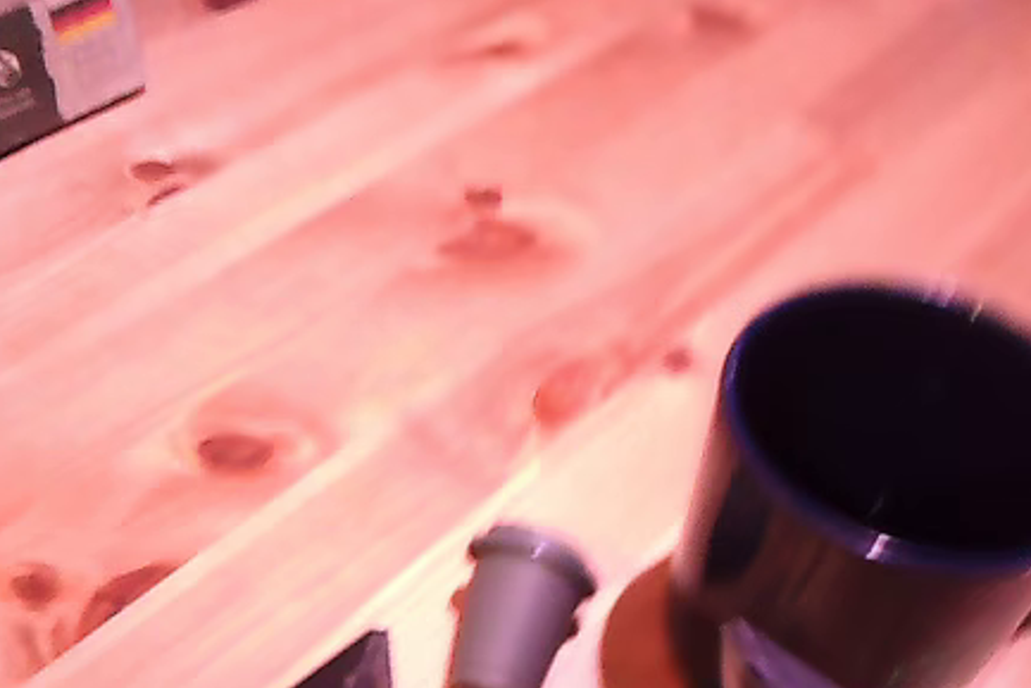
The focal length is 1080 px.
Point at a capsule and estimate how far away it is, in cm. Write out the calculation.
Pixel: (515, 622)
Edge pixels: (457, 621), (565, 640)
Size in pixels = √((565 − 457)² + (640 − 621)²) = 110 px
Physical size ≈ 2.9 cm
Distance from the camera = focal length × physical size ÷ size in pixels = 1080 × 2.9 ÷ 110 = 28.5 cm
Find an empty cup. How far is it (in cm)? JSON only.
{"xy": [896, 470], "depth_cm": 28.8}
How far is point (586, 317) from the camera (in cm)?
38.0
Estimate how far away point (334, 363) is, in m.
0.36
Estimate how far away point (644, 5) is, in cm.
52.5
